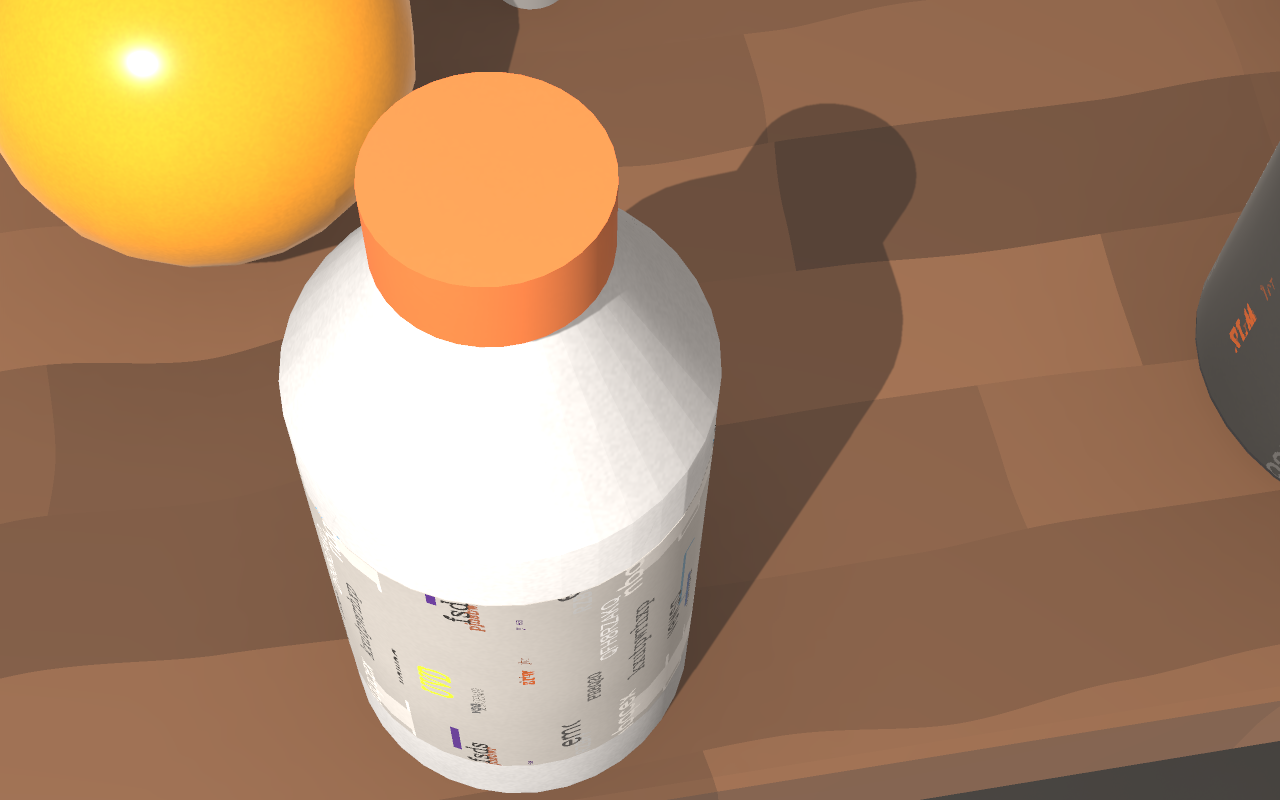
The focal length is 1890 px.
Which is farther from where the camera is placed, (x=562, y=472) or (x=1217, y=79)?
(x=1217, y=79)

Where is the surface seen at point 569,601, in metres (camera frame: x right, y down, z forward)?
(-0.009, 0.027, 0.252)

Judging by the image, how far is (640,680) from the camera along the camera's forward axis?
296 millimetres

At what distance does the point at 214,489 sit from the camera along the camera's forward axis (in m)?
0.348

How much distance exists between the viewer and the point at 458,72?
39.6 cm

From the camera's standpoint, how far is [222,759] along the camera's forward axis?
323 mm

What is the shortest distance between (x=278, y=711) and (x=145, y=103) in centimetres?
10.6

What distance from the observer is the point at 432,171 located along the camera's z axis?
0.706ft

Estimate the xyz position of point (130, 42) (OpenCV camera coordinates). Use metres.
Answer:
(-0.084, -0.059, 0.312)

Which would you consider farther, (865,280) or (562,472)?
(865,280)

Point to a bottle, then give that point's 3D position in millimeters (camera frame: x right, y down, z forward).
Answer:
(505, 436), at (-16, 4, 228)

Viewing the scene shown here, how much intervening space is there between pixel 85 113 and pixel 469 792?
131 millimetres

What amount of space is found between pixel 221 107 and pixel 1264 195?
17.9 centimetres

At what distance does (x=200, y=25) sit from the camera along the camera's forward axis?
0.313 m

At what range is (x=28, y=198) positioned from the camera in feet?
1.239

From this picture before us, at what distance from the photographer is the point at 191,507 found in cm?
34.6

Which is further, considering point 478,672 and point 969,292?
point 969,292

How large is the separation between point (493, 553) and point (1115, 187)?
198 mm
